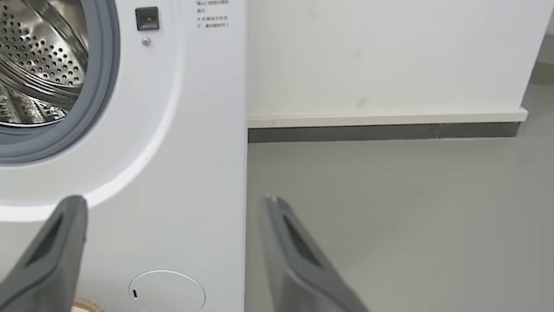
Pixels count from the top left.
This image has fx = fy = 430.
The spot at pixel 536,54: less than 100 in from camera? Yes.
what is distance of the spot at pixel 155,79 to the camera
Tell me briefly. 17.8 in.
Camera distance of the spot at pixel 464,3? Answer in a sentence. It's 41.8 in away.
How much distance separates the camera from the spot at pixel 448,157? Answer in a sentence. It's roughly 45.5 in from the lens.
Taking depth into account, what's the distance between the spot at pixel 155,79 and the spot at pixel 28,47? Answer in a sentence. I'd say 19.9 in.
